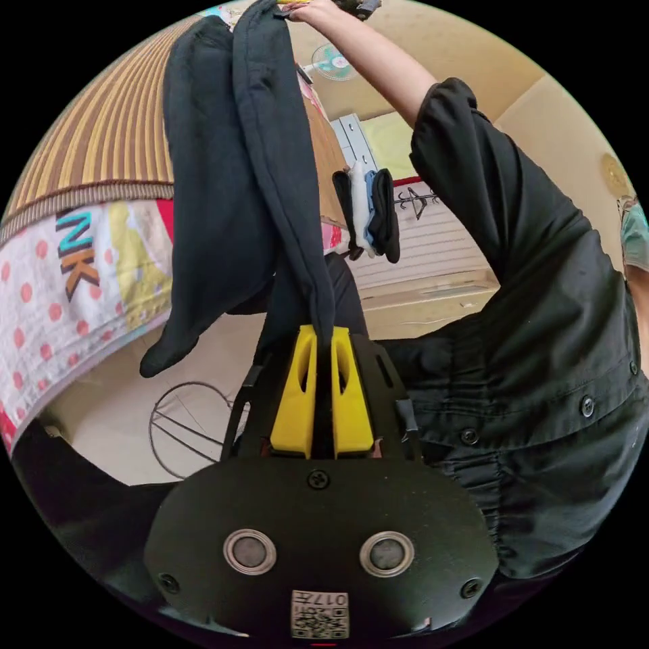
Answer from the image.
Question: what depth is point [474, 276] at
Answer: 236 cm.

Question: depth from camera for point [439, 255]
Answer: 250 cm.

Question: What's the depth to point [444, 236]?
Answer: 233 cm.

Question: Point [405, 209] — depth?
Answer: 231 cm.

